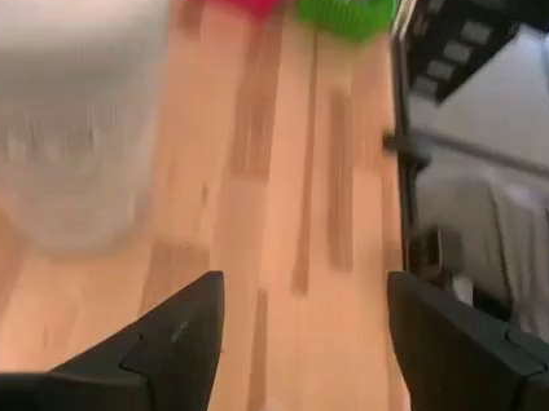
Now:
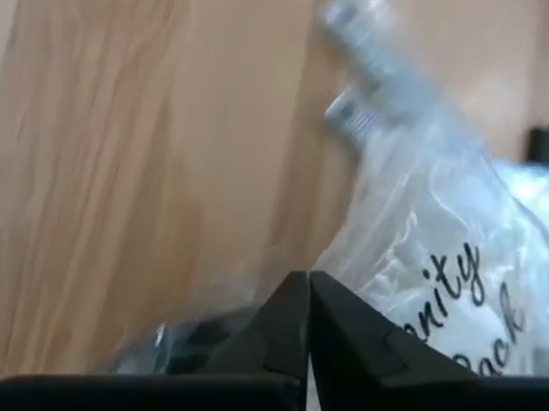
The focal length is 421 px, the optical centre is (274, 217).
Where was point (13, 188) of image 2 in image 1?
out of view
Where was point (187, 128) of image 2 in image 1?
out of view
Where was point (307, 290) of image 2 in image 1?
on the gripper
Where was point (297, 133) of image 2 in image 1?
out of view
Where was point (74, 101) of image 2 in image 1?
out of view
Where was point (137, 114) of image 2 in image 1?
out of view
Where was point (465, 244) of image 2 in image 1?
out of view
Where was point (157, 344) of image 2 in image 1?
out of view
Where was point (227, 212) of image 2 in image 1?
out of view
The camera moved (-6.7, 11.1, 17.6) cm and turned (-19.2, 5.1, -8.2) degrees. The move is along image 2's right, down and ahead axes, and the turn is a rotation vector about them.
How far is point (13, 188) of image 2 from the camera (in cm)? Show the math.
Match in image 1: out of view, so can't triangulate
Depth by eye: about 11.8 cm
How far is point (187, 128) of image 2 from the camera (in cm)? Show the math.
Match in image 1: out of view, so can't triangulate
Depth by eye: about 14.0 cm
